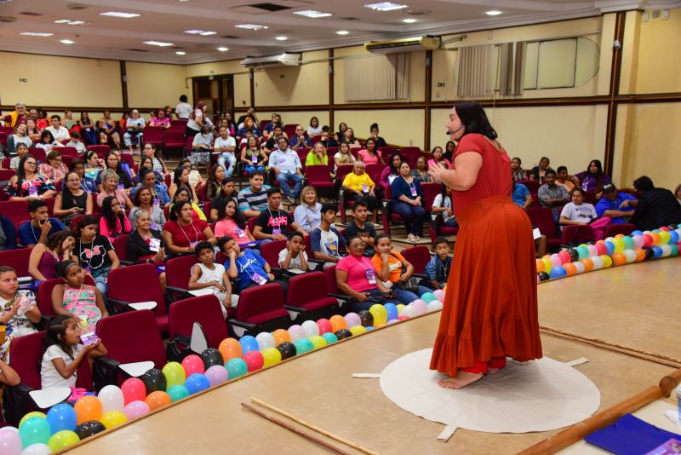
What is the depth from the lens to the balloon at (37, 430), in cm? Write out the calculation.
Edges: (19, 433), (50, 428)
Real size across the line of sight ~ 13.7 cm
Size in the image = sqrt((50 - 19)**2 + (433 - 428)**2) = 31 px
Focal length ~ 590 px
Depth = focal length * real size / size in the image = 590 * 13.7 / 31 = 260.7 cm
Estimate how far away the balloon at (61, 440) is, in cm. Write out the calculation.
Edges: (48, 446), (76, 433)
Real size across the line of sight ~ 13.1 cm
Size in the image = sqrt((76 - 48)**2 + (446 - 433)**2) = 31 px
Depth = focal length * real size / size in the image = 590 * 13.1 / 31 = 249.3 cm
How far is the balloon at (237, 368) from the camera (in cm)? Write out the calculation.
Edges: (226, 370), (246, 363)
Real size across the line of sight ~ 11.5 cm
Size in the image = sqrt((246 - 226)**2 + (370 - 363)**2) = 21 px
Depth = focal length * real size / size in the image = 590 * 11.5 / 21 = 323.1 cm
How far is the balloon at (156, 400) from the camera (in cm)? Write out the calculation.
Edges: (146, 404), (169, 395)
Real size across the line of sight ~ 11.8 cm
Size in the image = sqrt((169 - 146)**2 + (404 - 395)**2) = 25 px
Depth = focal length * real size / size in the image = 590 * 11.8 / 25 = 278.5 cm
